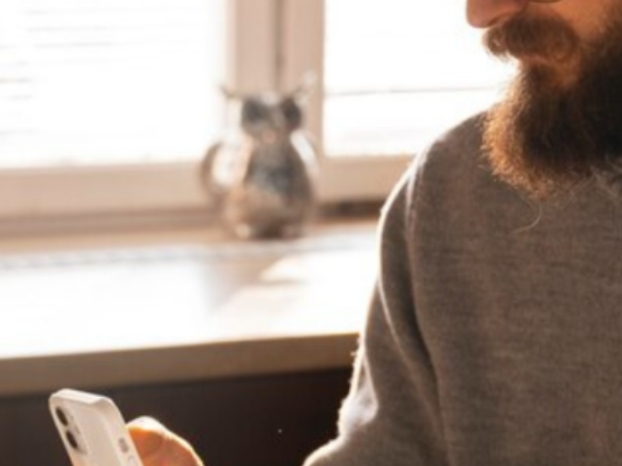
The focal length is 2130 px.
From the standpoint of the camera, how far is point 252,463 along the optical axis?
2.23 metres

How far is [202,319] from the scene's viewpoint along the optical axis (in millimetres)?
2280

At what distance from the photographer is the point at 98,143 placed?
9.56ft

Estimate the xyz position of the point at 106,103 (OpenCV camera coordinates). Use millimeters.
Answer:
(-279, -176, 2908)

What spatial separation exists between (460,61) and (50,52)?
0.63 metres

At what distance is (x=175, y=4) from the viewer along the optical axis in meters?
2.93

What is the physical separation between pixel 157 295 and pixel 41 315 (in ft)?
0.56

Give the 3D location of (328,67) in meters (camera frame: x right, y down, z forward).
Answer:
(0.03, -0.24, 3.05)

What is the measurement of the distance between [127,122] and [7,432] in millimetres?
892

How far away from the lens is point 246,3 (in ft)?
9.72

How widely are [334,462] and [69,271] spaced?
3.12 feet

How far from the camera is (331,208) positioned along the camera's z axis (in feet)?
10.1

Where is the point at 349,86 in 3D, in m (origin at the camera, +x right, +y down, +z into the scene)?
(0.06, -0.21, 3.07)

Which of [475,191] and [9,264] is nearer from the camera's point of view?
[475,191]

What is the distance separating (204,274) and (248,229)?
25 cm

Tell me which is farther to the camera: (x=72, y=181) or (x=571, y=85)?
(x=72, y=181)

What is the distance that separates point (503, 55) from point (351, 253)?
4.00 ft

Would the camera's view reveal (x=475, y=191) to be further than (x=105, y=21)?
No

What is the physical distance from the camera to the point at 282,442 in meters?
2.23

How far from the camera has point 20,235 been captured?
9.38 ft

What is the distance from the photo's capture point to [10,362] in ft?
6.79
